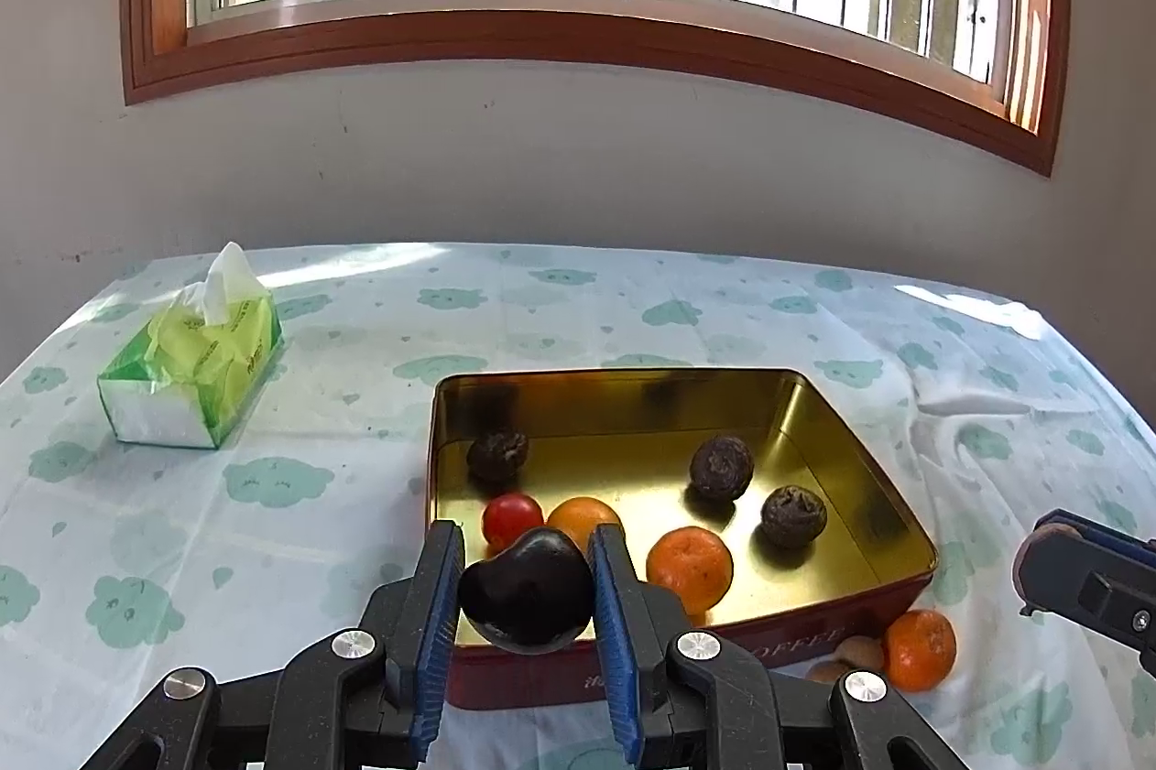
the gold tin tray depth from viewpoint ... 35.6 centimeters
the glossy dark fruit at <528, 600> - width ... 2.7 centimeters
farther from camera (the green tissue pack vs the glossy dark fruit at <528, 600>) ... the green tissue pack
